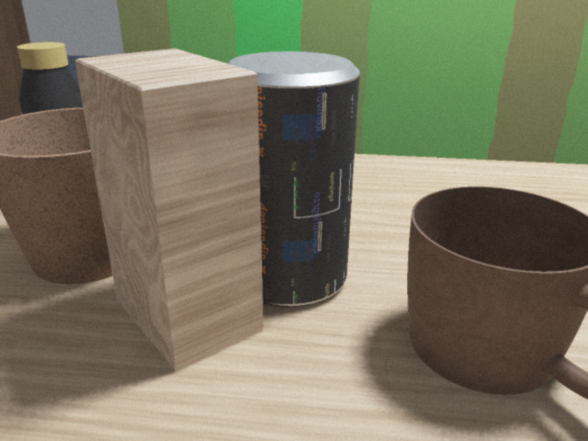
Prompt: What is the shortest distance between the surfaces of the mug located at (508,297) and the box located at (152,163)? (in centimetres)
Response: 7

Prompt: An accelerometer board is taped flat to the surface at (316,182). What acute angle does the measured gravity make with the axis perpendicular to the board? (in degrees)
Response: 90

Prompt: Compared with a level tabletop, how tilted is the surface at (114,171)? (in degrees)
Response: 90

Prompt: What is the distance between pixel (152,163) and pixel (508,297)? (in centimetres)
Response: 14

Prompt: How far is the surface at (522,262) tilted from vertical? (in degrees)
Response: 6

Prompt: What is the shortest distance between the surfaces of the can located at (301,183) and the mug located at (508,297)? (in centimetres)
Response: 4

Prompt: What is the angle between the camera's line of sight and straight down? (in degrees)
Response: 63

